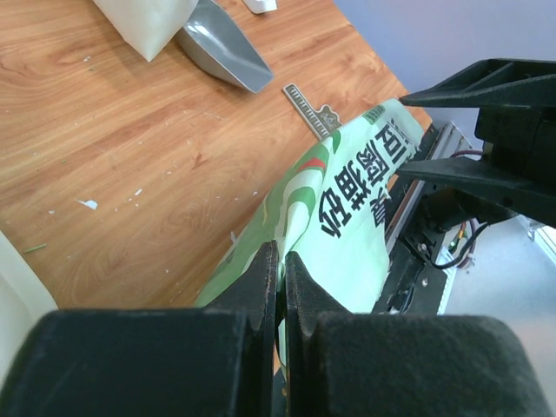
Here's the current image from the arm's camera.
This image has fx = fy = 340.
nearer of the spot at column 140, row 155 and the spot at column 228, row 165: the spot at column 140, row 155
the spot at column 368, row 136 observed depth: 235 mm
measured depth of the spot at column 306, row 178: 169 mm
